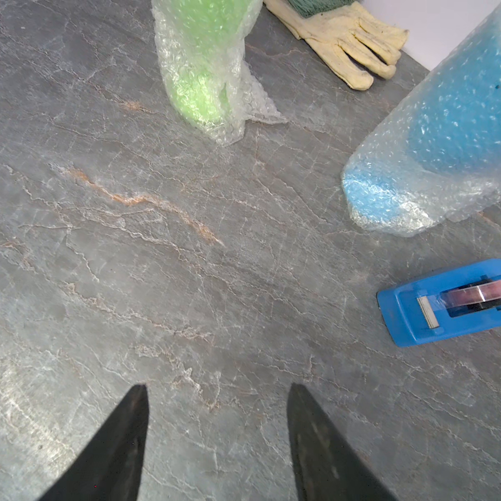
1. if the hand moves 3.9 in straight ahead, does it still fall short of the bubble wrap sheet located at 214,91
Yes.
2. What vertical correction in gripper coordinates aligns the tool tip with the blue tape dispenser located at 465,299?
2.6 in down.
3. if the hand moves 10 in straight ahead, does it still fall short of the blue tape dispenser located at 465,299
No.
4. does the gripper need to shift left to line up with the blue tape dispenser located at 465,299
No.
